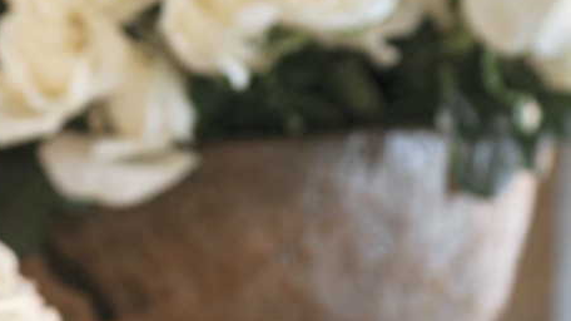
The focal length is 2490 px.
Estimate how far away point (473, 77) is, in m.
1.252
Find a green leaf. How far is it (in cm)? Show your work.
Location: (18, 202)
Opposite edges: (18, 149), (19, 256)
Span in the image = sqrt((19 - 18)^2 + (256 - 149)^2) = 107 px
Actual span: about 5.2 cm
Depth = focal length * actual span / span in the image = 2490 * 5.2 / 107 = 121.0 cm
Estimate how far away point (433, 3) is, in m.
1.244
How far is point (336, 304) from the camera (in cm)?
123.0
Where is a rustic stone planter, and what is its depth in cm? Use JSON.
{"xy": [266, 307], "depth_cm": 122.1}
